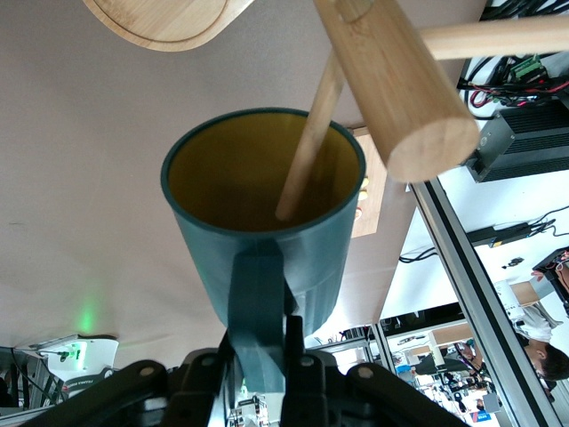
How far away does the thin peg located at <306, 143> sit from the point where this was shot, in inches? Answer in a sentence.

From where the picture was taken, the thin peg located at <306, 143> is about 5.6 inches away.

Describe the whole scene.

A dark gripper is at the bottom of the view, by the handle of a teal mug with a yellowish-brown inside, and a wooden peg reaches into the mug. A thick wooden post and a round wooden piece are near the top, against a plain light brownish-grey surface. On the right, past a metal rail, are cables, electronics and people in a bright room.

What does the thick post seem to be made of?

It seems to be made of light-coloured wood.

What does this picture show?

It shows a gripper's view of a teal mug with a wooden peg in its opening, with a busy workspace in the background.

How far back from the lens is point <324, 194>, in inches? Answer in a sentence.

Point <324, 194> sits 6.6 inches from the camera.

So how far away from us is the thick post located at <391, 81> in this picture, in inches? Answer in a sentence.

From the viewpoint of this photo, the thick post located at <391, 81> is 3.4 inches away.

